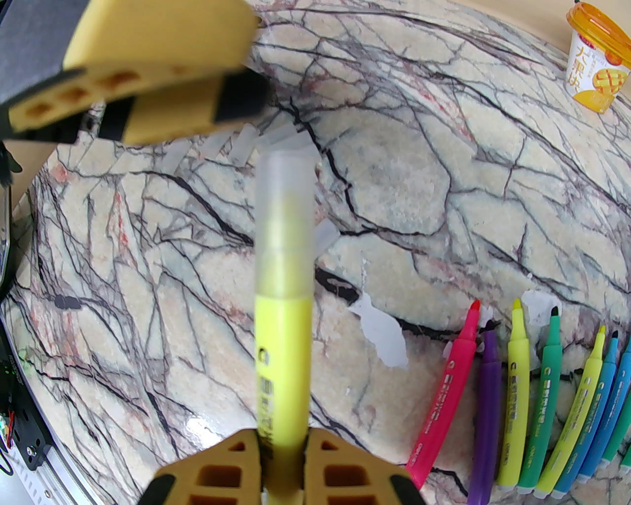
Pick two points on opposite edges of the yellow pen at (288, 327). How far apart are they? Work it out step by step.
True size ≈ 1.4 cm
Endpoints: (254, 327), (311, 328)
Size in pixels = sqrt((311 - 254)^2 + (328 - 327)^2) = 57 px
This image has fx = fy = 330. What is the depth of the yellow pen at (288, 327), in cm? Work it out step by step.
Depth = focal length * true size / size in pixels = 330 * 1.4 / 57 = 8.1 cm
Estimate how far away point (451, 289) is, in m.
0.187
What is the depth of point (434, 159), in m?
0.223
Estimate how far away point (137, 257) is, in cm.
26.0
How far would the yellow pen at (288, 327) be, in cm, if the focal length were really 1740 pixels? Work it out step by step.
Depth = focal length * true size / size in pixels = 1740 * 1.4 / 57 = 42.7 cm
